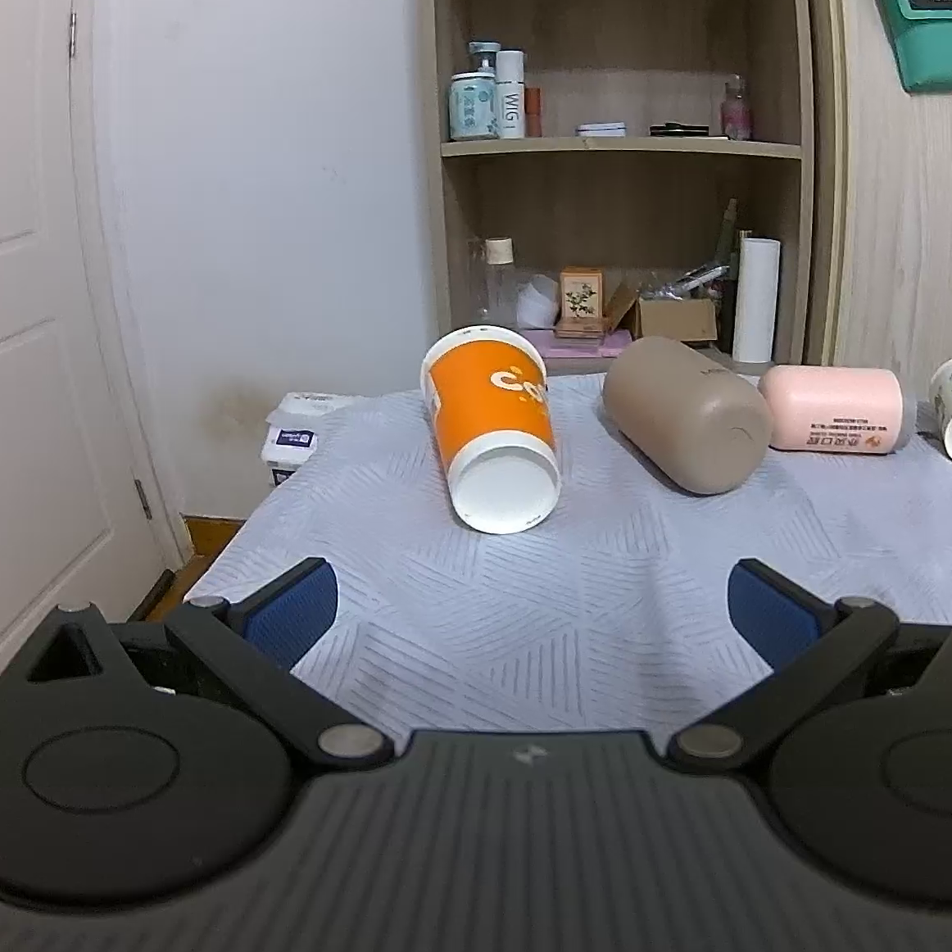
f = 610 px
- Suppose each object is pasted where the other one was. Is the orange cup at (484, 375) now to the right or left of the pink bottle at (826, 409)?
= right
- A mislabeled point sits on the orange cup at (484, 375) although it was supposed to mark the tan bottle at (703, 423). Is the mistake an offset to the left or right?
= left
